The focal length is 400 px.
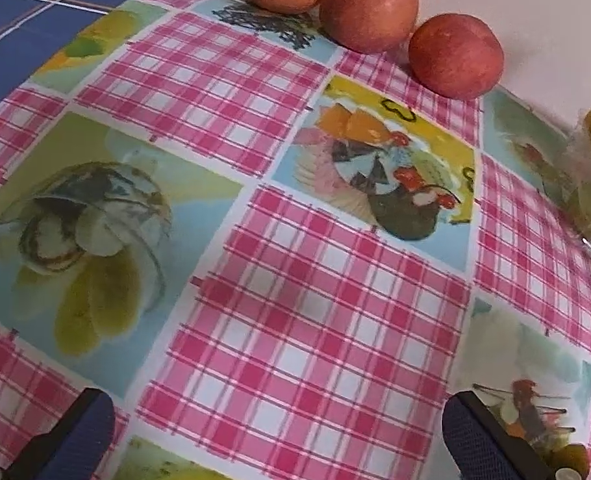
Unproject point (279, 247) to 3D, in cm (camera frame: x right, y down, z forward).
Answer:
(-0.7, 0.3, 18.5)

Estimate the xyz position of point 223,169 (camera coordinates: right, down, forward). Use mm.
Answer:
(-36, -36, 198)

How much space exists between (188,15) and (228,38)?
0.044m

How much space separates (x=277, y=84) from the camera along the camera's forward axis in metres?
0.240

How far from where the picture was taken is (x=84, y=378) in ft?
0.440

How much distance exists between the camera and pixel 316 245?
0.625 feet

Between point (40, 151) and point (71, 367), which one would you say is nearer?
point (71, 367)

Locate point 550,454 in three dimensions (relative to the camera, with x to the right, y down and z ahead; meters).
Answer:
(0.144, 0.114, 0.164)

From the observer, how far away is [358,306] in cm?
18.1

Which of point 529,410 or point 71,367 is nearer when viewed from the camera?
point 71,367

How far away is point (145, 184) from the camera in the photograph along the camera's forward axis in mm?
184

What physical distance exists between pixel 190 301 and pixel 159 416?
50mm

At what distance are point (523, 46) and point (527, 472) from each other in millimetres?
387

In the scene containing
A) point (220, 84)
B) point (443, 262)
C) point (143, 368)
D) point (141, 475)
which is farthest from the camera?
point (220, 84)

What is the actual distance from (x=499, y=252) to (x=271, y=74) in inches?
7.11

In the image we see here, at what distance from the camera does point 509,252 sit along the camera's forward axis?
22.3 cm

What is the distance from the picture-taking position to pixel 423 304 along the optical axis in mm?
190

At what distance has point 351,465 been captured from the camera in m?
0.145

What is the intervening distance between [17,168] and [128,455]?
0.153 meters

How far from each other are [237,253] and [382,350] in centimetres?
7.9

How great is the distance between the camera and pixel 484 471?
0.256ft

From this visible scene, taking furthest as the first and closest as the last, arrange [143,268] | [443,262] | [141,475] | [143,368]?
[443,262], [143,268], [143,368], [141,475]
